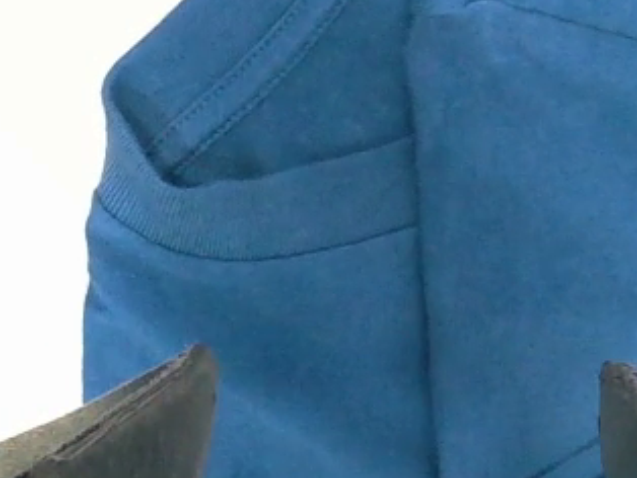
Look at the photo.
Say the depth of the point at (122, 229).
0.191 metres.
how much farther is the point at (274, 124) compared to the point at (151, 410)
0.066 metres.
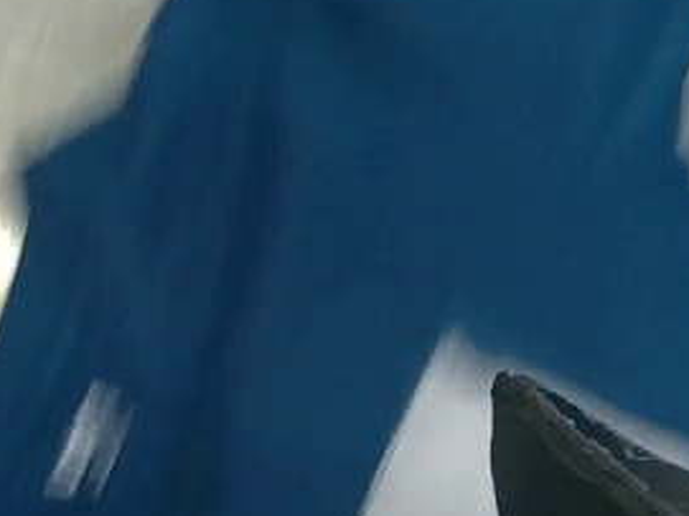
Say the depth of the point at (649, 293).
0.406 metres.
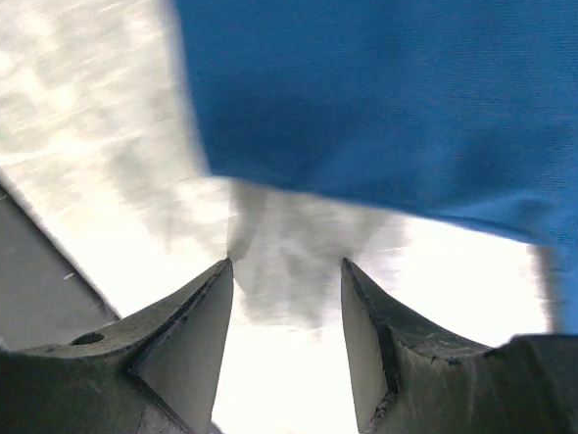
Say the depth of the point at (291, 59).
0.098 metres.
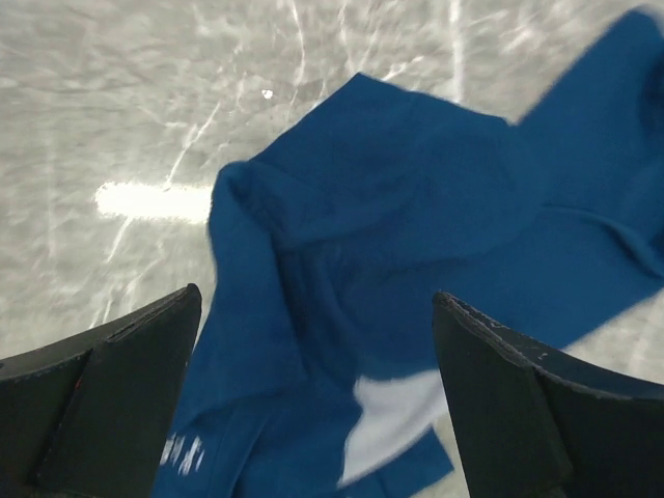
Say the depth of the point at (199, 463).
0.263 metres.
